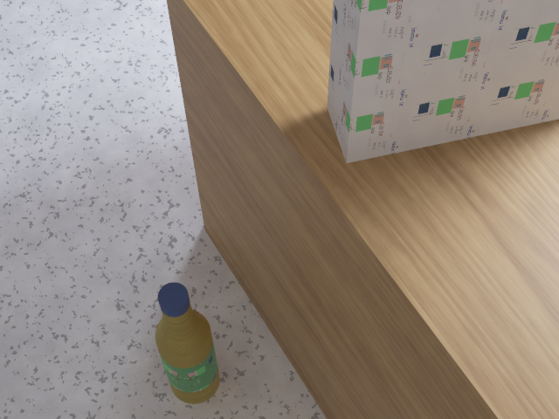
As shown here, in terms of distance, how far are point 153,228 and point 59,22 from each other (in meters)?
0.411

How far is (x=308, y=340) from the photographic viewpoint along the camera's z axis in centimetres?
92.3

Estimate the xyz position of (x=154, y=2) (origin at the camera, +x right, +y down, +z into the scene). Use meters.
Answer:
(-0.198, -0.328, 1.382)

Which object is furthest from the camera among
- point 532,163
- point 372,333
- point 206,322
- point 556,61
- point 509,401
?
point 206,322

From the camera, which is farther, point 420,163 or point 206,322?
point 206,322

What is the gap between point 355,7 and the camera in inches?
21.13

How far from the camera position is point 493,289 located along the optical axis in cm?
60.7

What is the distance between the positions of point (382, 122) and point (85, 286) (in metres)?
0.610

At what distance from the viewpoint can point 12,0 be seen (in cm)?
138.8

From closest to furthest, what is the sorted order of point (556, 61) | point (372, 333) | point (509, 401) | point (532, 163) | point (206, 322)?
point (509, 401)
point (556, 61)
point (532, 163)
point (372, 333)
point (206, 322)

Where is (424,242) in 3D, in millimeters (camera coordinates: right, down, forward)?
(104, 23, 627)

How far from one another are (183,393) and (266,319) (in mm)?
137

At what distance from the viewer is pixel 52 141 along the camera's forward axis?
1.242m

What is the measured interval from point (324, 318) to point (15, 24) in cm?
80.4

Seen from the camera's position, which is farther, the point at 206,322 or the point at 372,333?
the point at 206,322

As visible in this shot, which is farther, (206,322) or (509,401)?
(206,322)

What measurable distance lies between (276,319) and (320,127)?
15.35 inches

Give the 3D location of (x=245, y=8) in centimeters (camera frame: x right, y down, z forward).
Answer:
(-2.9, -17.2, 74.9)

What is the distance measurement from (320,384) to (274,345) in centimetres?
11.8

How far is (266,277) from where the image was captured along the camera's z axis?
0.963 m

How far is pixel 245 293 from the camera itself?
1113mm

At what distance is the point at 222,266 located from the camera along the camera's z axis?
1.134 meters

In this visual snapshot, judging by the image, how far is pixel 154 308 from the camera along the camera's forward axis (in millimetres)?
1104
